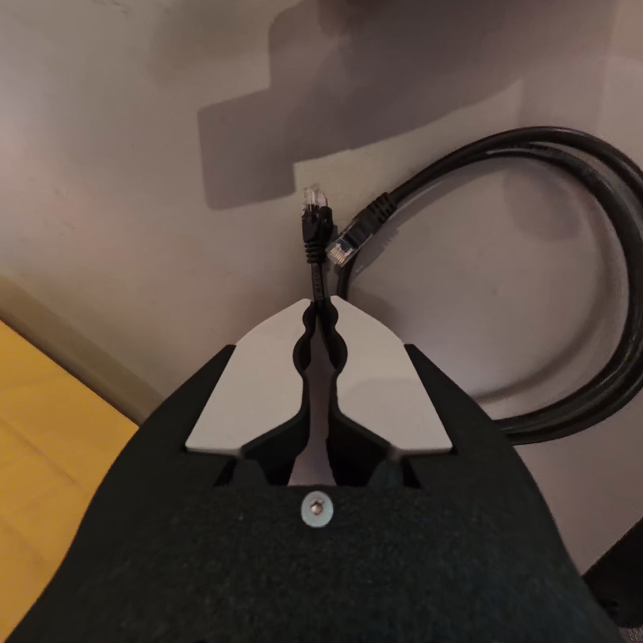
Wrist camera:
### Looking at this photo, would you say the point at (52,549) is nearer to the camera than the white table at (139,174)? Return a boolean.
true

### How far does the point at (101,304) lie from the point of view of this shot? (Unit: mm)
179 mm

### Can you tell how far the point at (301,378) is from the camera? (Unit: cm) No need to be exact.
8 cm

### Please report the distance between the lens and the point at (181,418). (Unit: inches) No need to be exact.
3 in

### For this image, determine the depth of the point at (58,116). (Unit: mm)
174 mm

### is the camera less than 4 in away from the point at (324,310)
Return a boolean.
false

